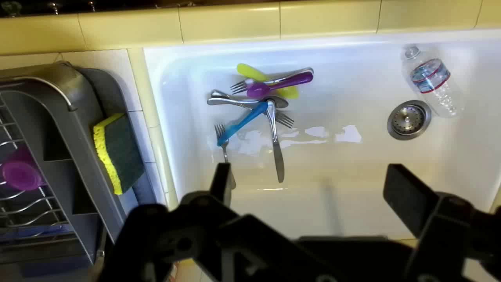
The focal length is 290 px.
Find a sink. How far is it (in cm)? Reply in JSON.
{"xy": [344, 160], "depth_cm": 77.7}
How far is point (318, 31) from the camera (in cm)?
47.2
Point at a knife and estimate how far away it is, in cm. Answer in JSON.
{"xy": [278, 156], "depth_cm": 76.8}
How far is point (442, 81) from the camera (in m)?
0.637
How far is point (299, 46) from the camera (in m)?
0.491
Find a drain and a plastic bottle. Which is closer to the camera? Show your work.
Drain: pixel (408, 119), depth: about 71.9 cm
Plastic bottle: pixel (434, 82), depth: about 64.0 cm
Depths: 64.0 < 71.9
Closer: plastic bottle
